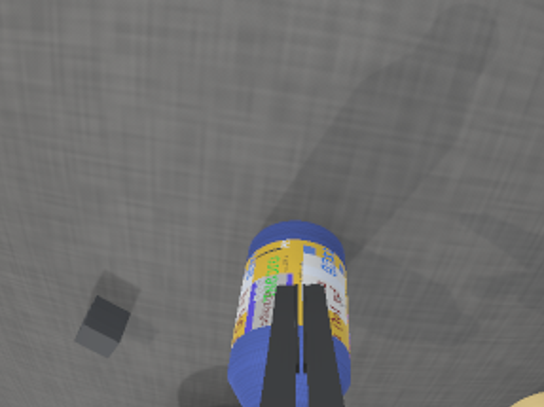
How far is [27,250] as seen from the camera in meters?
0.276

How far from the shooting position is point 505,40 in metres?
0.173

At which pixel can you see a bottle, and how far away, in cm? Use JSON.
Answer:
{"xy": [268, 269], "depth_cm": 21.5}

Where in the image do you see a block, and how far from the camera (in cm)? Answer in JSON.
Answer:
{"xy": [103, 326], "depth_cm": 28.0}

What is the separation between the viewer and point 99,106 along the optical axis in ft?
0.689

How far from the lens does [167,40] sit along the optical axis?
188 mm

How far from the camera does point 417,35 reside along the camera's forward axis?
0.177m

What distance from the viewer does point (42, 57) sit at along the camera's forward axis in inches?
7.74
